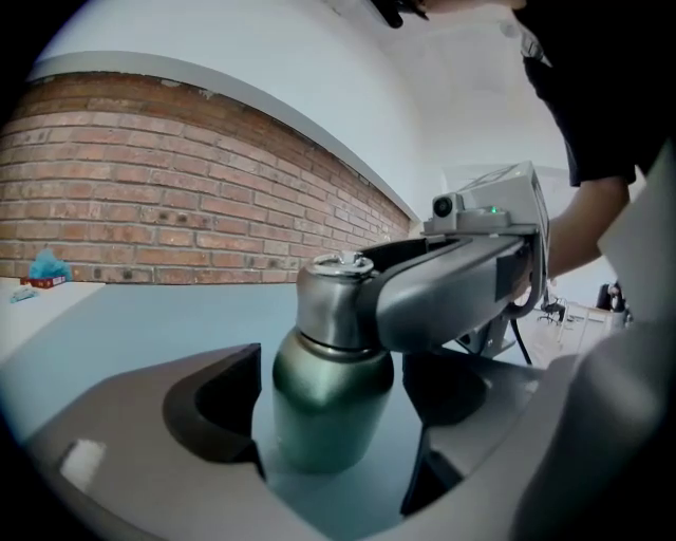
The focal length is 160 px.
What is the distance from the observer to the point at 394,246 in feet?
0.39

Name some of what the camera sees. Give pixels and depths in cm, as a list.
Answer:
- bottle (319, 413): 7.4 cm

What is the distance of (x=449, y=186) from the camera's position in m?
1.69

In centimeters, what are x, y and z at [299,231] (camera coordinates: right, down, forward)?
(-16.0, -16.9, 68.4)

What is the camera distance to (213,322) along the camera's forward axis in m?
0.25

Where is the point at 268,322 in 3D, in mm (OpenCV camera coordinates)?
(-136, 107, 304)

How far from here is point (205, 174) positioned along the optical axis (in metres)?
0.38

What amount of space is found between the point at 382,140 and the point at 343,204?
0.53 metres

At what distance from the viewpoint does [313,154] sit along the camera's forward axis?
2.158 ft

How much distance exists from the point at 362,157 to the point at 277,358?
2.985ft

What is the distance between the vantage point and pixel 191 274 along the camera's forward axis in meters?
0.40

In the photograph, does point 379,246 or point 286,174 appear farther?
point 286,174

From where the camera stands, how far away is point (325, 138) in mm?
582

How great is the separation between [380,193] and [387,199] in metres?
0.11

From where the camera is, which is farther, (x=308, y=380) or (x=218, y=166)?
(x=218, y=166)

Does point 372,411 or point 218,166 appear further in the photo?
point 218,166

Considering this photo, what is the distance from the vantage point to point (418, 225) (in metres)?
1.58

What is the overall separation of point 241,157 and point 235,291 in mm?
465
